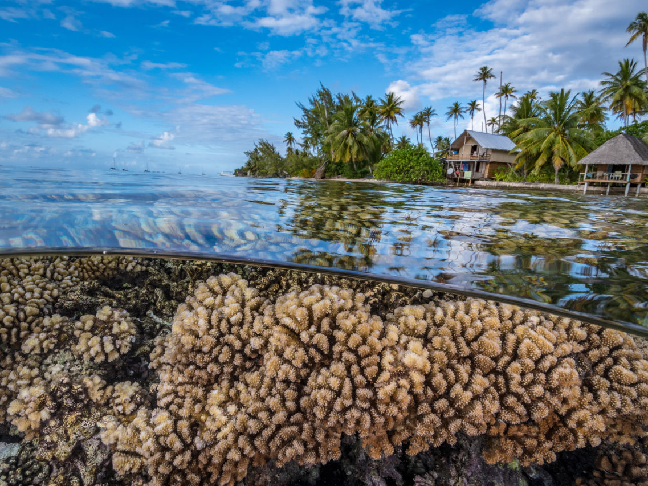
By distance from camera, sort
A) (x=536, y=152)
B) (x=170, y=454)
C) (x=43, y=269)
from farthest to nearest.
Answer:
(x=536, y=152), (x=43, y=269), (x=170, y=454)

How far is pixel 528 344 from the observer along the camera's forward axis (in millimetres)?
2734

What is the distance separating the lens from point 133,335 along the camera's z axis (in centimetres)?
338

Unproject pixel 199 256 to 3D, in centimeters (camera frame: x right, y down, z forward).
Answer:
(-149, 15, 377)

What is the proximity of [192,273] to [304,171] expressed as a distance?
3773 centimetres

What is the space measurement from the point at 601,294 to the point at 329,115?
4392cm

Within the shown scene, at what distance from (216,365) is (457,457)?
229 cm

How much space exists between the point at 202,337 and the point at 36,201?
350cm

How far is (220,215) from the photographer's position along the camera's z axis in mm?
4552

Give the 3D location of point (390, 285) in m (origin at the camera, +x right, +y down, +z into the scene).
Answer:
(0.75, 0.49, 3.73)

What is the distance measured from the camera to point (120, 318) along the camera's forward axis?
11.3 ft

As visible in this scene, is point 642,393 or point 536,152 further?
point 536,152

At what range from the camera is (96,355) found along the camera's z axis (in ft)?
10.6

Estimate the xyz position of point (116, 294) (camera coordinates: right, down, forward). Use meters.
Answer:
(-2.52, 0.62, 3.81)

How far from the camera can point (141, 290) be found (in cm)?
389

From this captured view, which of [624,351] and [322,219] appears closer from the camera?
[624,351]

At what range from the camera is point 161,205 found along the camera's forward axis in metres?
4.80

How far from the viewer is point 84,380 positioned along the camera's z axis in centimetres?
310

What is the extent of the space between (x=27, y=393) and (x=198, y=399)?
1.76 meters

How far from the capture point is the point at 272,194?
789 cm

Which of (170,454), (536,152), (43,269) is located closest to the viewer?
(170,454)

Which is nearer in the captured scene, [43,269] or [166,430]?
[166,430]

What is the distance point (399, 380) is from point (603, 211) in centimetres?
652
